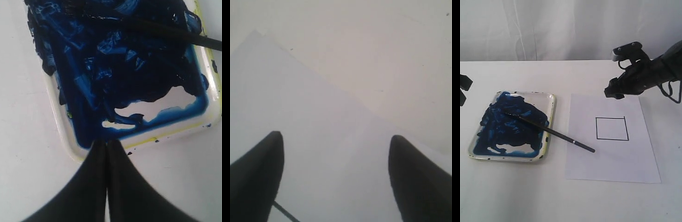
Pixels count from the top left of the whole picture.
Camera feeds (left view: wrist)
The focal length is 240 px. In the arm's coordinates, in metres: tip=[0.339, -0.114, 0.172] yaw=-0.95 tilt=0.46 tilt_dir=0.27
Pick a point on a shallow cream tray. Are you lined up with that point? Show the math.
Shallow cream tray: at (60, 129)
Spot straight below the gripper: (81, 131)
Gap right in the image ≈ -0.023 m
Gap up in the image ≈ 0.003 m
Image right, in the arm's axes = (cos(yaw), sin(yaw)) = (cos(-0.95), sin(-0.95)) = (0.582, -0.813)
Image up, in the arm's axes = (-sin(yaw), cos(yaw)) = (0.813, 0.582)
Move = gap right × image right + gap up × image up = -0.023 × (0.582, -0.813) + 0.003 × (0.813, 0.582) = (-0.011, 0.020) m
Target = tip + move = (0.339, -0.114) + (-0.011, 0.020) = (0.328, -0.094) m
Length of the move = √((-0.011)² + 0.020²) = 0.023 m
Lined up (within 0.02 m)? 0.023 ≥ 0.02, so no
